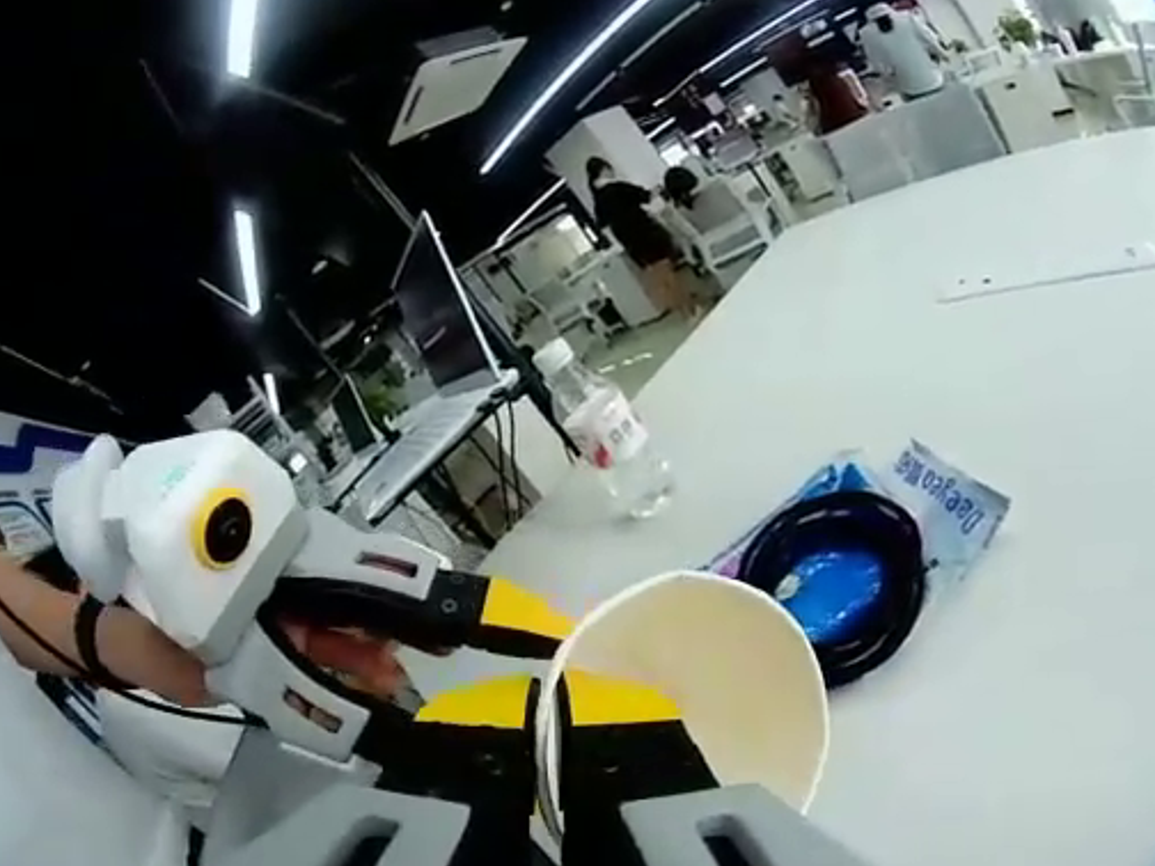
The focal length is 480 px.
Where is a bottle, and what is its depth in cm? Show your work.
Pixel: (594, 411)
Edge pixels: (549, 345), (659, 509)
Size in pixels = √((659 - 549)² + (509 - 345)²) = 197 px
Actual size ≈ 17.5 cm
Distance from the camera = focal length · actual size / size in pixels = 480 · 17.5 / 197 = 42.6 cm
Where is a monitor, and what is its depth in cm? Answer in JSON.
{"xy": [443, 326], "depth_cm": 70.1}
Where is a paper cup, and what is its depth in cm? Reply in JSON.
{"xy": [706, 640], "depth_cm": 12.0}
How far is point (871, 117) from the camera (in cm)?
69.6
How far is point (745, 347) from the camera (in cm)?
59.8
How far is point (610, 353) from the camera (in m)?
4.372
